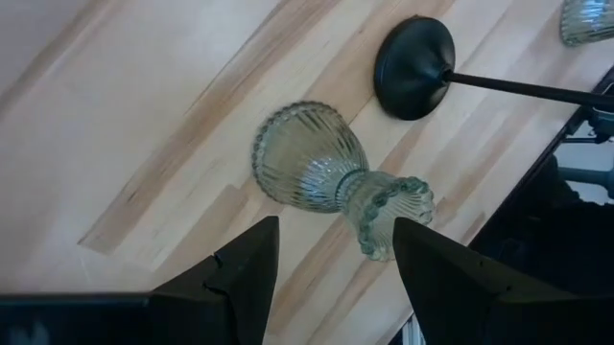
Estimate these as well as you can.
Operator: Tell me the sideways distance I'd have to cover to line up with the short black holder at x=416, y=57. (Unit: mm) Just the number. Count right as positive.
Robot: 58
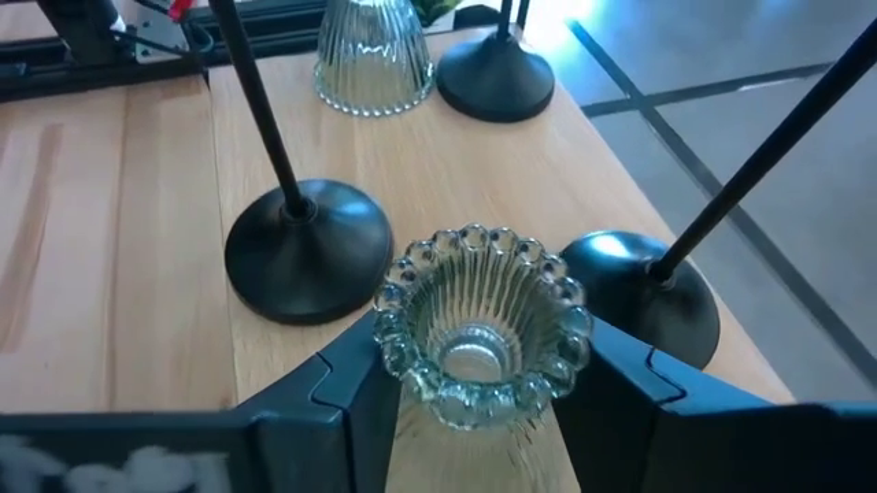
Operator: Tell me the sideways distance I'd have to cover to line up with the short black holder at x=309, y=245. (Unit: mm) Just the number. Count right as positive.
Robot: -59
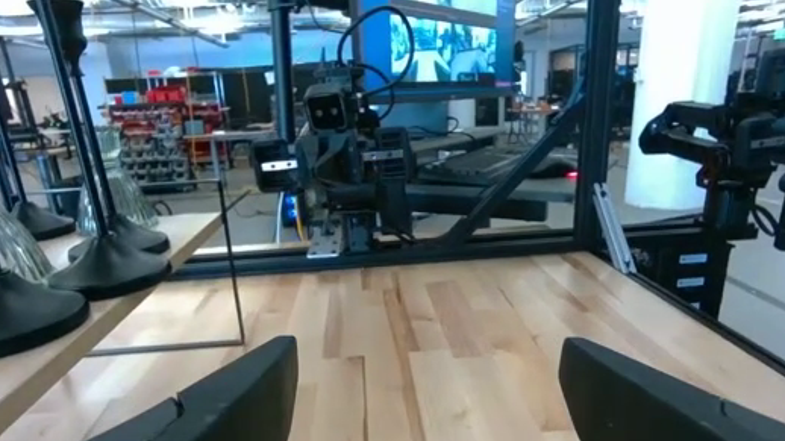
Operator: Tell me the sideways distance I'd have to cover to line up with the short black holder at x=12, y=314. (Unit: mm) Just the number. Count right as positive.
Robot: -287
